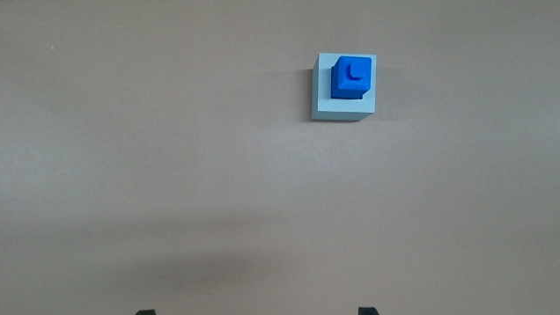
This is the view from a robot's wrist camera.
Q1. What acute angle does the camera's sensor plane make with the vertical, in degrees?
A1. 85

